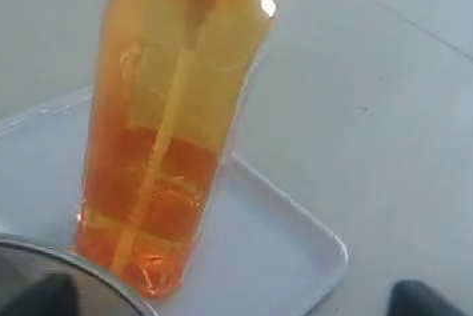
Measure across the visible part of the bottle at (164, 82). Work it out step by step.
True size ~ 7.3 cm
Edge pixels: (98, 59), (239, 108)
Apparent size = sqrt((239 - 98)**2 + (108 - 59)**2) = 149 px
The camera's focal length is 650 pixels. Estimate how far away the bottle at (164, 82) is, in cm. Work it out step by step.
Depth = focal length * true size / apparent size = 650 * 7.3 / 149 = 31.8 cm
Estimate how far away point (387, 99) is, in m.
0.668
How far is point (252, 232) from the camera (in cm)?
49.0
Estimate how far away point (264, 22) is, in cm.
31.5
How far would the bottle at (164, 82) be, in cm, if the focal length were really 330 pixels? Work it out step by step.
Depth = focal length * true size / apparent size = 330 * 7.3 / 149 = 16.2 cm
